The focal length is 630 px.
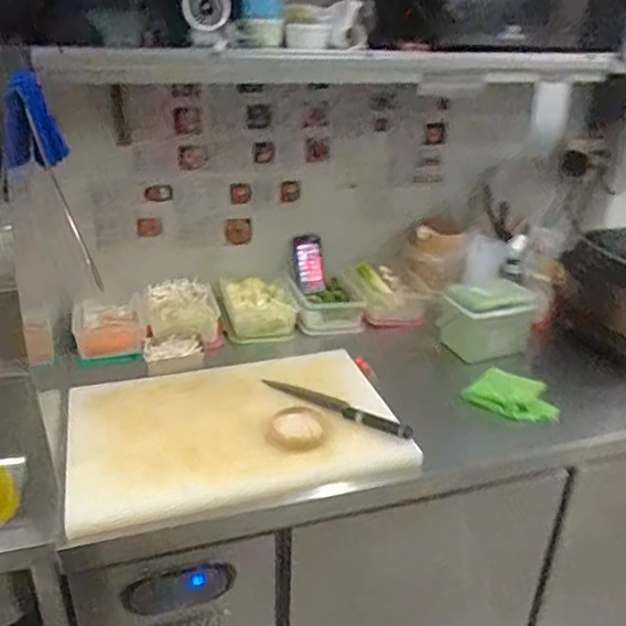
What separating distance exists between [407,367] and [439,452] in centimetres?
20.4

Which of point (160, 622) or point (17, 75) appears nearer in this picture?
point (17, 75)

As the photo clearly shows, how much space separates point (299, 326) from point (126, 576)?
681 millimetres

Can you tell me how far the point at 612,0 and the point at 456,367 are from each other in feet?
2.963

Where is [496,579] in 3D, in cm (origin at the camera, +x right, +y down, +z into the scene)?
(38.7, 56.1, 131.9)

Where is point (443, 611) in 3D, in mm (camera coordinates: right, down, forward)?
(277, 633, 1329)

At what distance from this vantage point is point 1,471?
1393 millimetres

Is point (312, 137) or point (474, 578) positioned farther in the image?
point (312, 137)

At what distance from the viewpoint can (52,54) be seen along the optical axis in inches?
42.32

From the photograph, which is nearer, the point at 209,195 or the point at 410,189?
the point at 209,195

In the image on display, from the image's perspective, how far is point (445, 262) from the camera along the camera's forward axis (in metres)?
1.650

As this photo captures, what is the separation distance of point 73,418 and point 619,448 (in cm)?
100.6

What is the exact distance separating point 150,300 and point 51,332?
229 mm

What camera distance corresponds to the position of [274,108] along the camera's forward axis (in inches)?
56.32

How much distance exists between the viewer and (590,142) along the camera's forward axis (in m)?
1.608

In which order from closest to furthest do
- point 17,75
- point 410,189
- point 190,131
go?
point 17,75 < point 190,131 < point 410,189

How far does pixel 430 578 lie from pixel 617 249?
85.7 cm

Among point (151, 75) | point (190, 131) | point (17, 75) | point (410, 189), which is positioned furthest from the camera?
point (410, 189)

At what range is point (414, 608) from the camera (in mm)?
1321

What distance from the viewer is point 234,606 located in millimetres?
1064

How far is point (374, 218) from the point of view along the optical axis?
67.49 inches

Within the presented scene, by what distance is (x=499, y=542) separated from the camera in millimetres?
1295

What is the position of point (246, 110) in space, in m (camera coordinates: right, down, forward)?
(-0.150, -0.455, 1.408)
